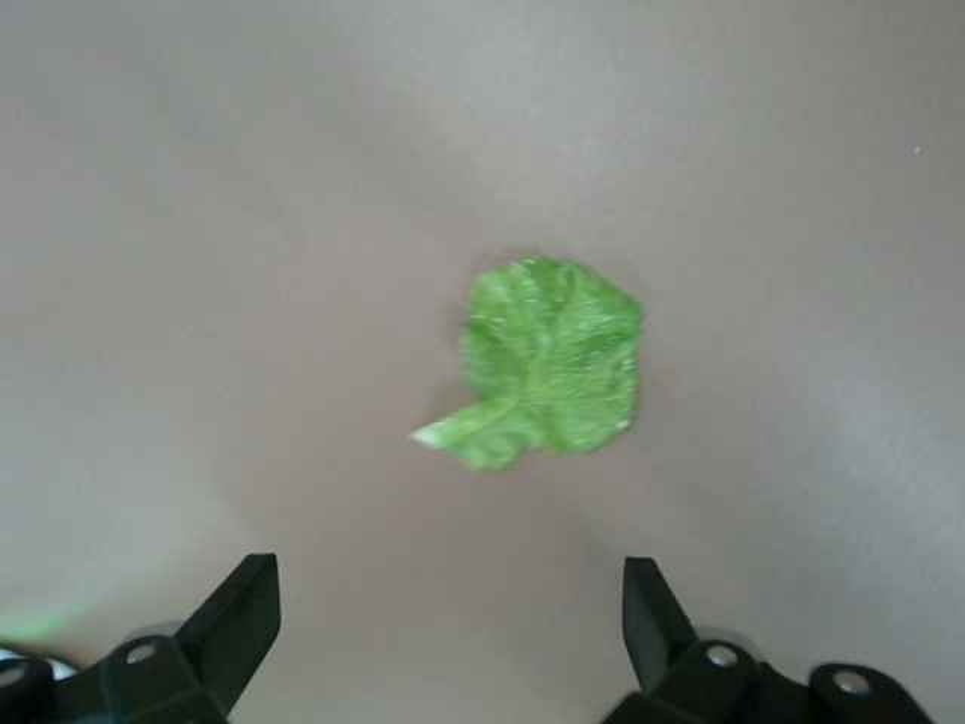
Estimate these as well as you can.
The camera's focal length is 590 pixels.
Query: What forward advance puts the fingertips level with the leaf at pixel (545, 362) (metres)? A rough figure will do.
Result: ~0.21 metres
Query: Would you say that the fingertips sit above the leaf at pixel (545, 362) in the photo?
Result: no
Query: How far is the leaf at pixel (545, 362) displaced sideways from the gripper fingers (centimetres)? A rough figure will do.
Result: 5 centimetres right
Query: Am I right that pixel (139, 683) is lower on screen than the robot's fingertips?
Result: yes
